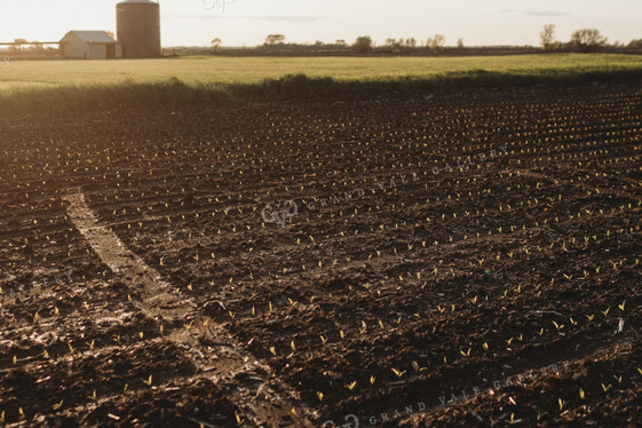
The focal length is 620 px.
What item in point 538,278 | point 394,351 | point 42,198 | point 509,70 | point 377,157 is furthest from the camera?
point 509,70

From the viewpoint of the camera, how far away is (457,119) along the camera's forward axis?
20180mm

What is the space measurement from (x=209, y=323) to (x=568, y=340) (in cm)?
354

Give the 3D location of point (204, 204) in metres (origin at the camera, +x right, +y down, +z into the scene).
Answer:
(-1.98, -0.17, 10.85)

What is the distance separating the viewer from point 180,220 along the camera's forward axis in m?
9.97

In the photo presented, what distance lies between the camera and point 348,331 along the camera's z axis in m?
6.16

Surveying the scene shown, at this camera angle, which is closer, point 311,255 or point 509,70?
point 311,255

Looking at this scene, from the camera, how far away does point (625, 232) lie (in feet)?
28.9

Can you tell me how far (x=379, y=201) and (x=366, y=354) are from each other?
5.29 meters

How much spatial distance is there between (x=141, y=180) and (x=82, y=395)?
7667 mm

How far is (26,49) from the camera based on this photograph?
59.2 metres

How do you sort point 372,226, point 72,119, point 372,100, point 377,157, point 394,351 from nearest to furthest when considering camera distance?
1. point 394,351
2. point 372,226
3. point 377,157
4. point 72,119
5. point 372,100

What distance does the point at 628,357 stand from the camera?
5447 mm

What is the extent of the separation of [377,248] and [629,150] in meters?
9.82

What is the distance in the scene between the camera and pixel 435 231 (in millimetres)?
9068

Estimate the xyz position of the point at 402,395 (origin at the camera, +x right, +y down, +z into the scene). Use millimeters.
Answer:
(666, 1472, 5087)

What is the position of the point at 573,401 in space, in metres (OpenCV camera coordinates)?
(2.02, 1.50, 4.90)

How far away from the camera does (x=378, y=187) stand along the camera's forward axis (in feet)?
38.5

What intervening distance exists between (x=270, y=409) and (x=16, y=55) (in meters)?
58.6

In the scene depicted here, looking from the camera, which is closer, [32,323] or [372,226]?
[32,323]

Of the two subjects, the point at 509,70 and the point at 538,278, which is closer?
the point at 538,278

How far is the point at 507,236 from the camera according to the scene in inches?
346

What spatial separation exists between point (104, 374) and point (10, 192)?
731 centimetres
